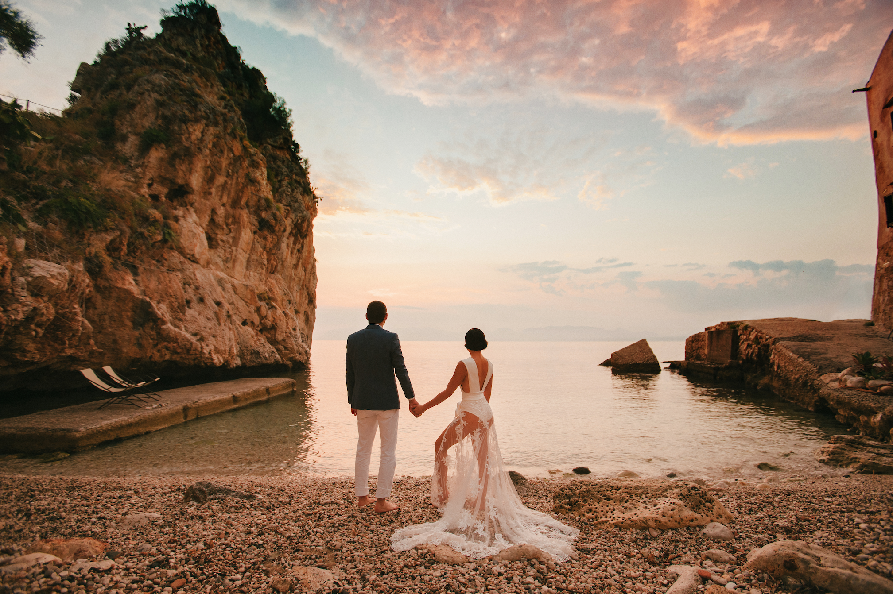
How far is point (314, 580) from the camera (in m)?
3.306
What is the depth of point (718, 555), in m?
3.682
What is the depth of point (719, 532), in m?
4.176
